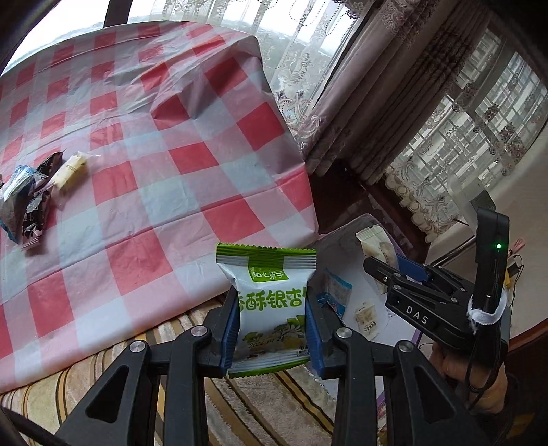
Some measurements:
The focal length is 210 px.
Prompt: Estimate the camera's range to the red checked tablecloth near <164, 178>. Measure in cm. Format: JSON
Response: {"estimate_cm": 22.4}

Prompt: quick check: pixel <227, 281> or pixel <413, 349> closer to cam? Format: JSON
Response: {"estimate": "pixel <413, 349>"}

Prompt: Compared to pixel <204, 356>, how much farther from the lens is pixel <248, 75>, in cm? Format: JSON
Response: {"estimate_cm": 18.6}

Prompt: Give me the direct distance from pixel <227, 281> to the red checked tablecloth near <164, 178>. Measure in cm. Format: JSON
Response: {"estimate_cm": 14.4}

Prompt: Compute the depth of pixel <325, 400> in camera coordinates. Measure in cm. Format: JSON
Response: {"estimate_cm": 12.9}

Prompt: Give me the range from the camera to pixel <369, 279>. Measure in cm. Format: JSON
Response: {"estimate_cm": 44.8}

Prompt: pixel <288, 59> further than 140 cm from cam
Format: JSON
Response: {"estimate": false}

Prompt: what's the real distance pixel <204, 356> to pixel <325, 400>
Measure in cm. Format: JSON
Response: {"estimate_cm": 13.0}

